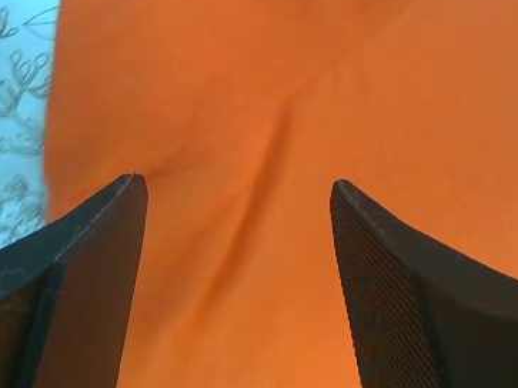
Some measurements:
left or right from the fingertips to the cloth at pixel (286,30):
right
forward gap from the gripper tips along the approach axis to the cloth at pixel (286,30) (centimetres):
9.9
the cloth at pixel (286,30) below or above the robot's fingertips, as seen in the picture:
above
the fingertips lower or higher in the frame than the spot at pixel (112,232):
higher
